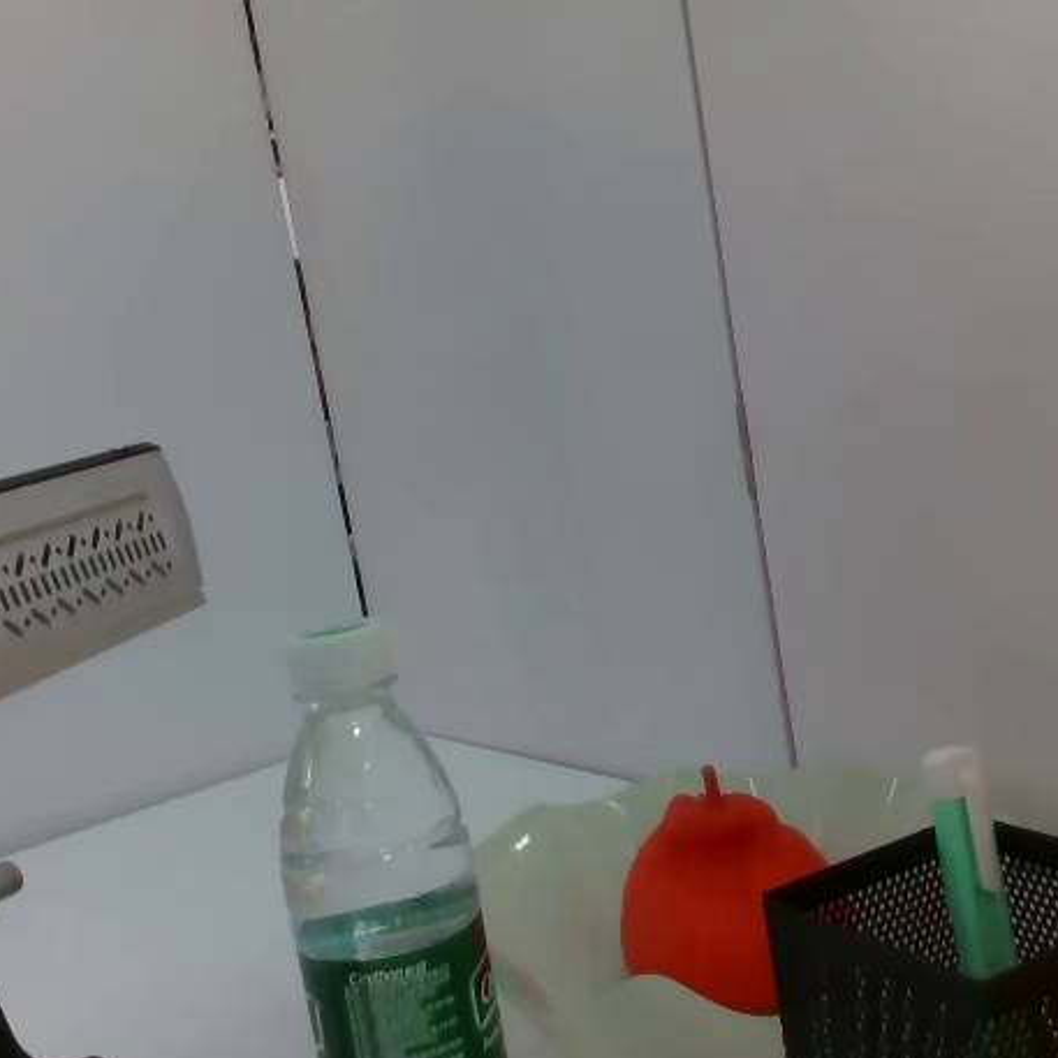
Planning a pinch grasp on the bottle cap seen at (336,660): how wide is it? Answer in inches.
Answer: 0.8 inches
Depth reading at the green label? Answer in inches.
Answer: 16.5 inches
What is the true length of the bottle cap seen at (336,660), not its size in pixels? Answer in inches.
Answer: 1.2 inches
